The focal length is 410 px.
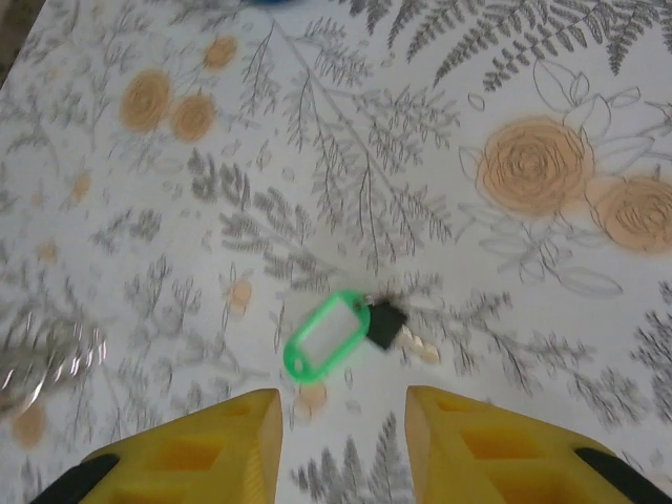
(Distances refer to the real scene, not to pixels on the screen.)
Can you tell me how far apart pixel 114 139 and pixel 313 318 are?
0.17 meters

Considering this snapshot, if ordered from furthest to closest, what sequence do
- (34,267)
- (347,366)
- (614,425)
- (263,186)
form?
1. (34,267)
2. (263,186)
3. (347,366)
4. (614,425)

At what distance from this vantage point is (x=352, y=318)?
176 mm

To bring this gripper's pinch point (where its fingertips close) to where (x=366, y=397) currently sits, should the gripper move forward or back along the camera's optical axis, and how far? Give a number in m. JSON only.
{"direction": "forward", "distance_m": 0.076}

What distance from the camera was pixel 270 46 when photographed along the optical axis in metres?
0.21

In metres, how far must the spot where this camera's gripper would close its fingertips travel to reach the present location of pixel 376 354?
0.08

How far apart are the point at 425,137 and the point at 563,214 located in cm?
6.3

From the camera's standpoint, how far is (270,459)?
0.08 metres

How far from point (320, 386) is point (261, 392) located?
0.10m

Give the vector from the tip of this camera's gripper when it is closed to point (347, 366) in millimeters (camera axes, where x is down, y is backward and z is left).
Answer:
(13, -81, -2)

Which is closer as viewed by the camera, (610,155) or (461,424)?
(461,424)

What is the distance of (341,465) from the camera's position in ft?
0.55

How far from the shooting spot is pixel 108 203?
242 mm

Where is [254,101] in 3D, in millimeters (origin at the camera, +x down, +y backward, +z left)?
(-79, -213, 44)

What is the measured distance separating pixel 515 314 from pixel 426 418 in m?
0.09

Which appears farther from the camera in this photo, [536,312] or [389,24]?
[389,24]

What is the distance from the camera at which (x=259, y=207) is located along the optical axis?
202 mm

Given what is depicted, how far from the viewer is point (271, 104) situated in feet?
0.69

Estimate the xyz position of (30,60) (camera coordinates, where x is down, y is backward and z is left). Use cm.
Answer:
(-13.8, -29.3, 22.3)

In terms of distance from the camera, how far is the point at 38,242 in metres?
0.26

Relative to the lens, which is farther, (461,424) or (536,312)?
(536,312)

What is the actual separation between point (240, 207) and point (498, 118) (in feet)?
0.41

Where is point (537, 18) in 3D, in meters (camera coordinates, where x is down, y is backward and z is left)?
(-0.096, -0.167, -0.082)

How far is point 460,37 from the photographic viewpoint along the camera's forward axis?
17.8 cm

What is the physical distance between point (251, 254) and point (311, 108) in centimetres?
7.7

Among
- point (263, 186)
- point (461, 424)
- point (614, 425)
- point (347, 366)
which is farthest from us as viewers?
point (263, 186)

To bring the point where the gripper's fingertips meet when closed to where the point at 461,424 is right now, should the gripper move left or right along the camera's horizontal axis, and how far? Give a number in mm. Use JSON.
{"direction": "right", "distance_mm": 20}
